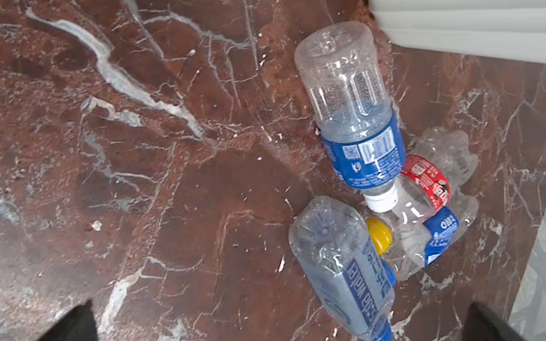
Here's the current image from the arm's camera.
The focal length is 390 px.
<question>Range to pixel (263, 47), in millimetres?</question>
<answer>297 millimetres.</answer>
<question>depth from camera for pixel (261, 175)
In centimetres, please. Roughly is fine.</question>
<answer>33 centimetres.</answer>
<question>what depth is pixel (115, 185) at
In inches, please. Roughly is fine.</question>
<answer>10 inches.</answer>
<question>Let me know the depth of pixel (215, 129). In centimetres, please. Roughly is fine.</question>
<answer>29 centimetres.</answer>
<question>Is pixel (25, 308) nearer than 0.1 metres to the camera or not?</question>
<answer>No.</answer>
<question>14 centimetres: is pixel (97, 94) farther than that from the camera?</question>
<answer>Yes.</answer>
